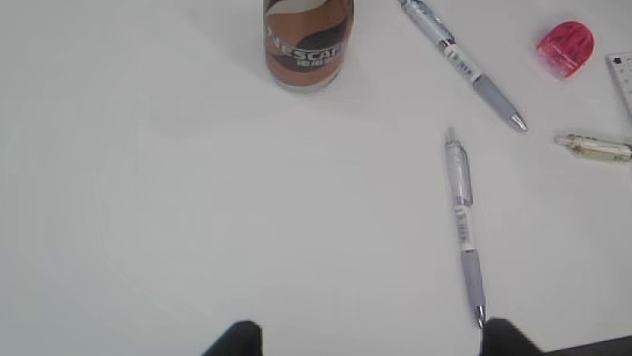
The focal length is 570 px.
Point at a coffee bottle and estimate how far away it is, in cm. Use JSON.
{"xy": [307, 6], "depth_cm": 32.5}
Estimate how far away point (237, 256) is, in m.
0.390
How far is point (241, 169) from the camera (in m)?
0.404
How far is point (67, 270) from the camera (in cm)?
37.0
